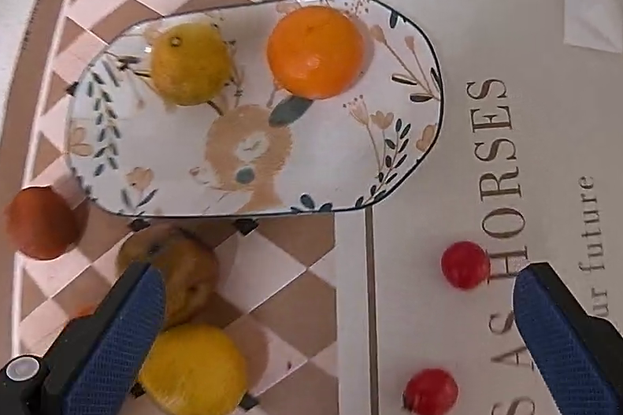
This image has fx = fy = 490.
Is the large orange at (317, 42) small enough across to fit a 10 centimetres opening? Yes.
So how far away from us is the large orange at (317, 42) in this picture (cm)? A rough figure will do. Don't use digits. Thirty centimetres.
Depth reading at the oval deer-patterned plate at (255, 152) (cm)? A rough figure will do. Don't use digits. Thirty-three centimetres.
